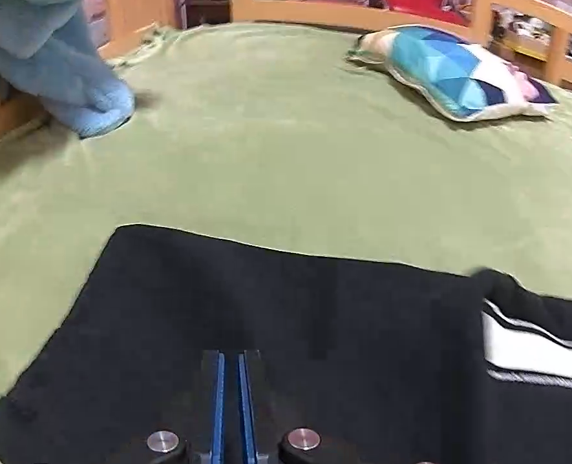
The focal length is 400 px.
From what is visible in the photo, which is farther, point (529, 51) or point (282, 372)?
point (529, 51)

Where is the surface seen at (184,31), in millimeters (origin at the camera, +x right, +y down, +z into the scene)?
(-249, -537, 934)

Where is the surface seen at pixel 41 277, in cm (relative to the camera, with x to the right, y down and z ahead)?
(-19.3, 3.4, 27.2)

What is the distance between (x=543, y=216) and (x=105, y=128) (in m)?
0.562

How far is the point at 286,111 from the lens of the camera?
1.815ft

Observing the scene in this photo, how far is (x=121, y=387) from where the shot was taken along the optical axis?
0.650ft

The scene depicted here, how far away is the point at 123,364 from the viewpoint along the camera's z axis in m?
0.209

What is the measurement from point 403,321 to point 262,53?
2.370ft

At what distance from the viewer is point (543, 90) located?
0.663m

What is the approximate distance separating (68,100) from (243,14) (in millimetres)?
671

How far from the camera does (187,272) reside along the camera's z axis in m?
0.265

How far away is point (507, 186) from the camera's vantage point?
17.58 inches

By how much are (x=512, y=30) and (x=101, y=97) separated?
185.7 cm

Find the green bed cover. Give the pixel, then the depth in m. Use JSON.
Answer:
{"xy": [299, 162], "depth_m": 0.438}

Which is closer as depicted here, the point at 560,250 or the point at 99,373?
the point at 99,373

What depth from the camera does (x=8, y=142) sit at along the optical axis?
0.435m

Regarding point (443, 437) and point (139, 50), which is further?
point (139, 50)

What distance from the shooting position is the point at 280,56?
792 millimetres
